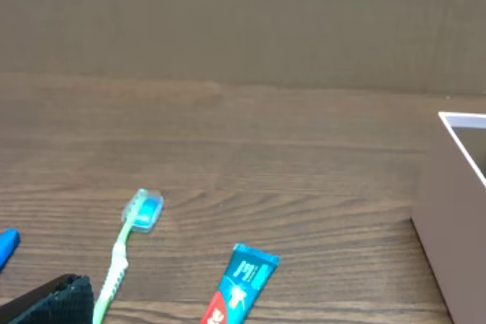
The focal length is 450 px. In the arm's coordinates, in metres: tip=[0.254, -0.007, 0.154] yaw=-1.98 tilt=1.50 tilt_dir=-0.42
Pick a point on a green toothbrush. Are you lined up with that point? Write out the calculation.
Green toothbrush: at (144, 207)
Where the gripper would land if it went straight down: below the picture
Offset right in the picture ≈ -0.113 m
Offset up in the picture ≈ 0.219 m
Picture right, in the arm's axes = (cos(yaw), sin(yaw)) = (cos(-1.98), sin(-1.98)) = (-0.398, -0.917)
Picture up, in the arm's axes = (-sin(yaw), cos(yaw)) = (0.917, -0.398)
Move = offset right × picture right + offset up × picture up = -0.113 × (-0.398, -0.917) + 0.219 × (0.917, -0.398) = (0.246, 0.016) m
Target = tip + move = (0.254, -0.007) + (0.246, 0.016) = (0.500, 0.009) m
Length of the move = √(0.246² + 0.016²) = 0.247 m
Lined up (within 0.02 m)? 0.247 ≥ 0.02, so no
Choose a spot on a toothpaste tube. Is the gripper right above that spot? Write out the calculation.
Toothpaste tube: at (253, 264)
Where the gripper would land if it went straight down: below the picture
Offset right in the picture ≈ -0.019 m
Offset up in the picture ≈ 0.164 m
Picture right, in the arm's axes = (cos(yaw), sin(yaw)) = (cos(-1.98), sin(-1.98)) = (-0.398, -0.917)
Picture up, in the arm's axes = (-sin(yaw), cos(yaw)) = (0.917, -0.398)
Move = offset right × picture right + offset up × picture up = -0.019 × (-0.398, -0.917) + 0.164 × (0.917, -0.398) = (0.158, -0.048) m
Target = tip + move = (0.254, -0.007) + (0.158, -0.048) = (0.412, -0.055) m
Length of the move = √(0.158² + (-0.048)²) = 0.165 m
Lined up (within 0.02 m)? 0.165 ≥ 0.02, so no
